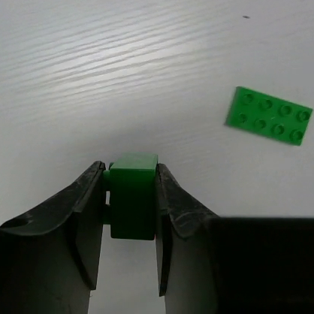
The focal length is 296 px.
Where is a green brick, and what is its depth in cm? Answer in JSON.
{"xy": [133, 194], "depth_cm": 12.5}
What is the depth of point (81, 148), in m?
0.227
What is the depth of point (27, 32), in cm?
21.4
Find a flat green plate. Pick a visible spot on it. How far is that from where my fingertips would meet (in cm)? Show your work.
Where the fingertips would meet: pixel (130, 169), depth ≈ 14.9 cm
Flat green plate: pixel (270, 115), depth ≈ 22.1 cm
Forward = object depth - fingertip depth = 22.1 - 14.9 = 7.2 cm
Right of the fingertips ≈ 10.3 cm
Down from the fingertips ≈ -3.3 cm
Straight-line distance = √(forward² + right² + down²) = √(7.2² + 10.3² + (-3.3)²) = 13.0 cm
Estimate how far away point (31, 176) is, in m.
0.229
